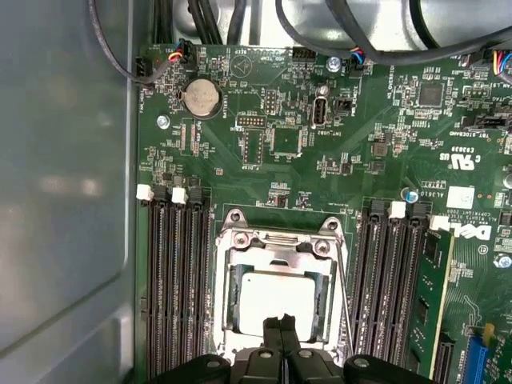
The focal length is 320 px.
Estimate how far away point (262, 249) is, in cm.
18.0
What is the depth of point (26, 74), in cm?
11.3
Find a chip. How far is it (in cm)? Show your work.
Pixel: (430, 92)
Edge pixels: (419, 93), (443, 95)
Size in pixels = sqrt((443 - 419)^2 + (95 - 93)^2) = 24 px
True size ≈ 1.2 cm
Distance from the camera = focal length * true size / size in pixels = 320 * 1.2 / 24 = 16.0 cm
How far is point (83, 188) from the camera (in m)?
0.15
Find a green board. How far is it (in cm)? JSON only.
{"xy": [258, 152], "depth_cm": 18.1}
